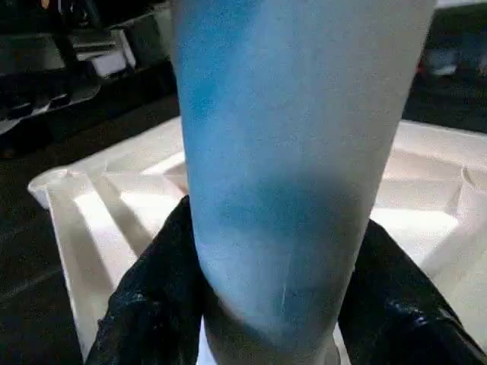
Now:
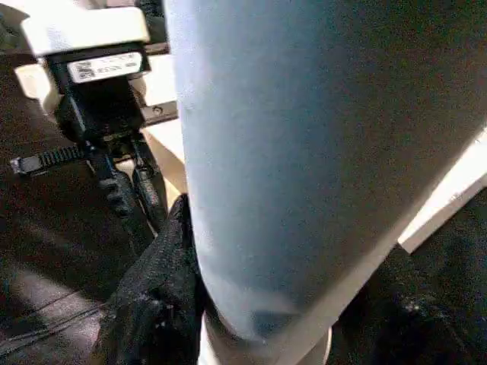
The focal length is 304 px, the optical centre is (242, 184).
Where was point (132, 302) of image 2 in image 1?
on the gripper
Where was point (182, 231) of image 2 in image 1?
on the gripper
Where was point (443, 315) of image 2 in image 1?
on the gripper
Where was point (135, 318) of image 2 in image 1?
on the gripper
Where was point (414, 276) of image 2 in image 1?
on the gripper
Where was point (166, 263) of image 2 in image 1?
on the gripper
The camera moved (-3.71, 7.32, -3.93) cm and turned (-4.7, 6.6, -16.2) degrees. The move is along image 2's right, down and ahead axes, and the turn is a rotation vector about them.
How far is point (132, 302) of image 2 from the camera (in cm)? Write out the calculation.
In image 1: it moves with the camera, so can't triangulate
Estimated depth: about 6.2 cm
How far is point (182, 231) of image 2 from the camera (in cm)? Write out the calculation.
In image 1: it moves with the camera, so can't triangulate
Estimated depth: about 8.2 cm
